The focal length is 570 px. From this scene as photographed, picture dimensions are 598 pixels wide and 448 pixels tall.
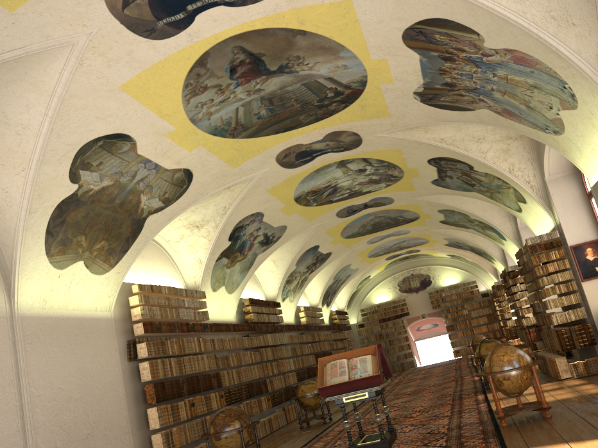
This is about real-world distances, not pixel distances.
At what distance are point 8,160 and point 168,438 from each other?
24.4 feet

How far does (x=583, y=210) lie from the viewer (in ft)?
50.2

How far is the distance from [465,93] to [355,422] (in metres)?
9.61

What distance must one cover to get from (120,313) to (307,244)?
457 inches

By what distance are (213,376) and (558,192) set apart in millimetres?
11114

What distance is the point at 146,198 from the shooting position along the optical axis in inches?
525

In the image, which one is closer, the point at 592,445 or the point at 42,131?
the point at 592,445

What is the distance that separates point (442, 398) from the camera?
16801 mm

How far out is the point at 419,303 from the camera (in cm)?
4103

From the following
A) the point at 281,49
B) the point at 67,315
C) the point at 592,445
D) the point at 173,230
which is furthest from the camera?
the point at 173,230

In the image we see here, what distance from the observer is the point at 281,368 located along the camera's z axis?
22925mm

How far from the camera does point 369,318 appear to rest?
40998mm

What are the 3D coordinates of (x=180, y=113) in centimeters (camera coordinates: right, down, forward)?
(-238, -222, 1150)

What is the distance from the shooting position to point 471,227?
26.4 metres

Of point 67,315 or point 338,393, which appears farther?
point 67,315

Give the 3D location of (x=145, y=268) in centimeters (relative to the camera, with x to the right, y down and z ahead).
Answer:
(-434, 127, 1615)

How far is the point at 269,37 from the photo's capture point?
998cm

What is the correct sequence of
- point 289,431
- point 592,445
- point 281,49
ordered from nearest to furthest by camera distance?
point 592,445 < point 281,49 < point 289,431

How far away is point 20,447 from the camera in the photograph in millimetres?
10096

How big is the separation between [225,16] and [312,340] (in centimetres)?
2186

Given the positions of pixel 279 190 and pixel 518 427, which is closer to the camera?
pixel 518 427

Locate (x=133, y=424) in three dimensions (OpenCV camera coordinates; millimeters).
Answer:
(-3922, 4769, 13490)

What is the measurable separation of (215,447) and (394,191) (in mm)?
12585
